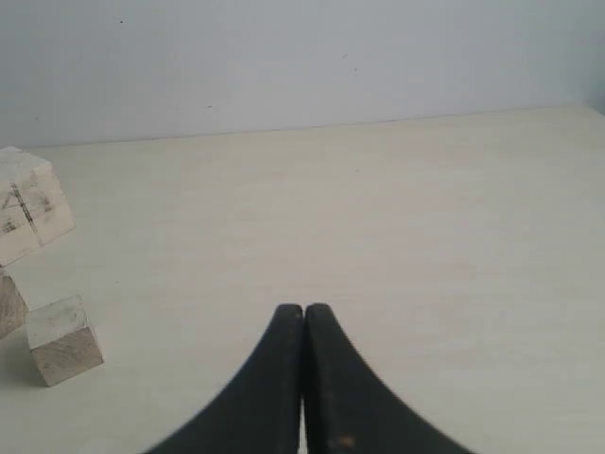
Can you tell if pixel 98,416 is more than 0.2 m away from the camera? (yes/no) yes
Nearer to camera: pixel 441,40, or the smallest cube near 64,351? the smallest cube near 64,351
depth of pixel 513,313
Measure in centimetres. 36.8 cm
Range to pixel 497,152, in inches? 23.6 in
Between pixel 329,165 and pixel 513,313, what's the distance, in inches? 11.6 in
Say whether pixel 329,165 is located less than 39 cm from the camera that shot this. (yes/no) no
